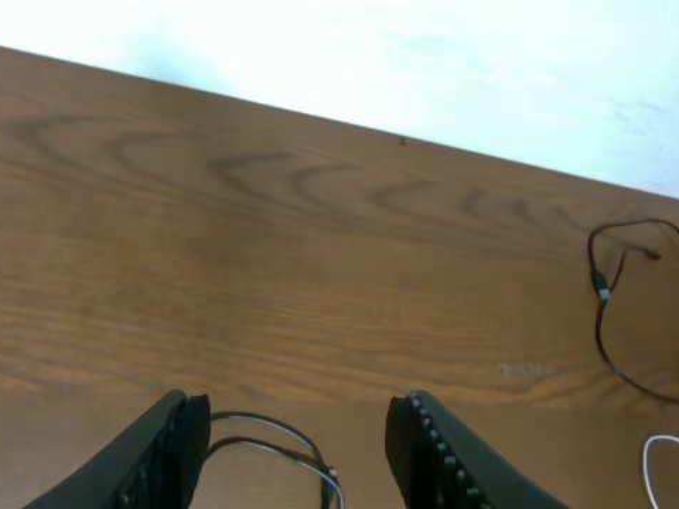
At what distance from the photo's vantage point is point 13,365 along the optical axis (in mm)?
363

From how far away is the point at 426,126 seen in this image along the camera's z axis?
2.042 feet

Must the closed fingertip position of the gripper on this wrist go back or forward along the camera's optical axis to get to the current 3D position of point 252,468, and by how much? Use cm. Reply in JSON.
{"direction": "forward", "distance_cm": 31.5}

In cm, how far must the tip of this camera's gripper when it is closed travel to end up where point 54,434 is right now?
36.5

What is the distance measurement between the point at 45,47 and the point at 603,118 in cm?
67.9

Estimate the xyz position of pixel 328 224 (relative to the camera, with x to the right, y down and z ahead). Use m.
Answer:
(-0.014, -0.035, 0.538)

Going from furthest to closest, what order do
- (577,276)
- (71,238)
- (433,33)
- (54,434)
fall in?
(577,276)
(433,33)
(71,238)
(54,434)

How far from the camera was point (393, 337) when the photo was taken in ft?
1.694

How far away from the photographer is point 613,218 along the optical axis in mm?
747

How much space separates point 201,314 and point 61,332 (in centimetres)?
12.4

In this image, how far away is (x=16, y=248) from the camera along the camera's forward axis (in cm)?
39.5

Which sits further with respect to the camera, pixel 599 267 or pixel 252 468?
pixel 599 267

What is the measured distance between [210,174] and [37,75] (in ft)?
0.689

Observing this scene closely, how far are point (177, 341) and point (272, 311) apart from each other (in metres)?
0.099

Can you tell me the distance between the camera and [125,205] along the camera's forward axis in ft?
1.476

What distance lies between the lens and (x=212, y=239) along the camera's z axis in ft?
1.555

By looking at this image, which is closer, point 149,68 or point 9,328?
point 9,328

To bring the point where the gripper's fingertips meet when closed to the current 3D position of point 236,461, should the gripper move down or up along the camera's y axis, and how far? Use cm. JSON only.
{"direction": "down", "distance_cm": 15.3}

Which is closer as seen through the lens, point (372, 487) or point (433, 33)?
point (372, 487)

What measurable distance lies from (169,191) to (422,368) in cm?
33.5

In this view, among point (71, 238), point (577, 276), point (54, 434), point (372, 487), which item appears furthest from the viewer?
point (577, 276)

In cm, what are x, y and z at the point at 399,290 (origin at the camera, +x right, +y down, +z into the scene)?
(6.8, 4.2, 54.3)

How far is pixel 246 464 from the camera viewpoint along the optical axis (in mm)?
409

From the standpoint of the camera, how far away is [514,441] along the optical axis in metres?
0.529

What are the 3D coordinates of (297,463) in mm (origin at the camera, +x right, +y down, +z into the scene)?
(-40, 196, 427)

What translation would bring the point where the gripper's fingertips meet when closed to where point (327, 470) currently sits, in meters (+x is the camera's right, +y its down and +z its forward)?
(-0.003, 0.171, 0.341)

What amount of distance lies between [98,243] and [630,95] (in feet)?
2.092
